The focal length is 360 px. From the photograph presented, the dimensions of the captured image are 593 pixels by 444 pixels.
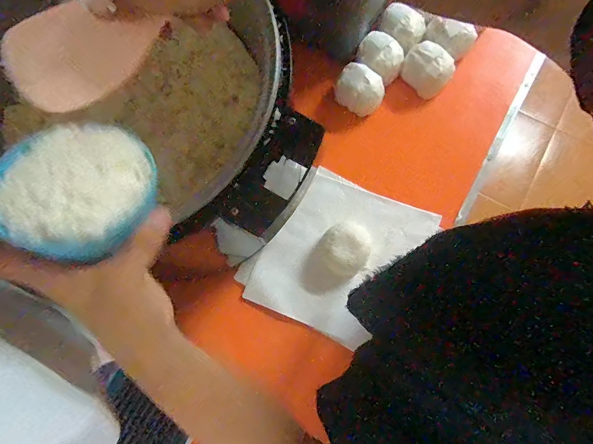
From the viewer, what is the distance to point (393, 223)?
0.630m

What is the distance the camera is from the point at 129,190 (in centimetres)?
21.9

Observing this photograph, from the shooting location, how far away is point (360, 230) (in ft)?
1.969

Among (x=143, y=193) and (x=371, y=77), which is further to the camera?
(x=371, y=77)

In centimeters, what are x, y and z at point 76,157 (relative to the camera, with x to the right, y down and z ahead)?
(-13.1, -3.9, 22.1)

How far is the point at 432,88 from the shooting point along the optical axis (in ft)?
2.175

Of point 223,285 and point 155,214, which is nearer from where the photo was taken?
point 155,214

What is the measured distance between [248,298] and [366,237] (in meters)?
0.222

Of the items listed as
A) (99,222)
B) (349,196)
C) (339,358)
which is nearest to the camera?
(99,222)

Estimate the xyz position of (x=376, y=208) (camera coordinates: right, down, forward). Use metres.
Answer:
(0.141, -0.023, 0.635)

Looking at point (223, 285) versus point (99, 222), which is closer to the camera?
point (99, 222)

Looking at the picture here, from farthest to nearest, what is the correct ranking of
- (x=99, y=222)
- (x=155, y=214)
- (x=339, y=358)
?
(x=339, y=358) > (x=155, y=214) > (x=99, y=222)

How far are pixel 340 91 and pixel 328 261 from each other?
1.011 feet

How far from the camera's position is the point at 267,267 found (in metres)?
0.616

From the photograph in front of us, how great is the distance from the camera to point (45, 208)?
0.662 feet

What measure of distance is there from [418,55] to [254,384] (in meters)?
0.615

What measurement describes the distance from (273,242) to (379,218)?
7.50 inches

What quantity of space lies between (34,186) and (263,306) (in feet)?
1.453

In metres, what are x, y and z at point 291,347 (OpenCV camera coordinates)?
(-0.009, 0.206, 0.593)

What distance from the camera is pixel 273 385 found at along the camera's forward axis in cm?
56.7

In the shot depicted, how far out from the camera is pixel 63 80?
262 millimetres

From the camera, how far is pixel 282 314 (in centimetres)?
60.6

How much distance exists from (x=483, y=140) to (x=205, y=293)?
1.885 ft
